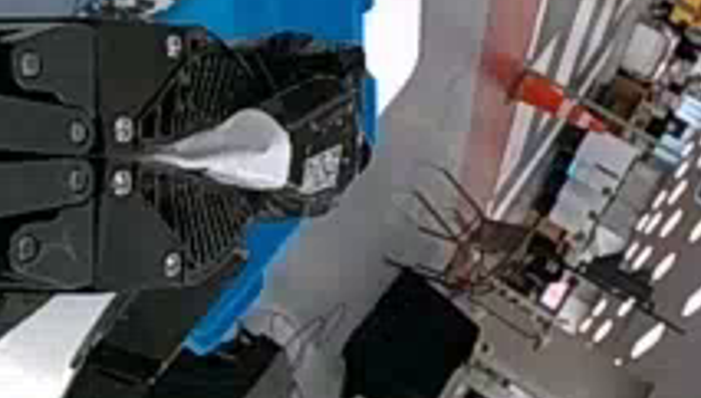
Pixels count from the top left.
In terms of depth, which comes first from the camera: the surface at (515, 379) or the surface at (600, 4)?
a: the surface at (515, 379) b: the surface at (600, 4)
b
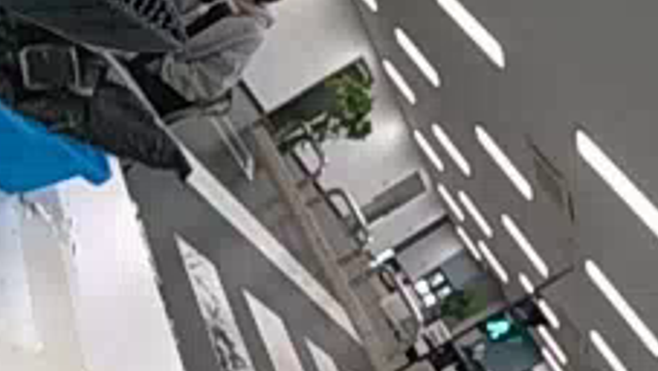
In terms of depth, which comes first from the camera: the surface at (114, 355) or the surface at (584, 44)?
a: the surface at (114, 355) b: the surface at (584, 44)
a
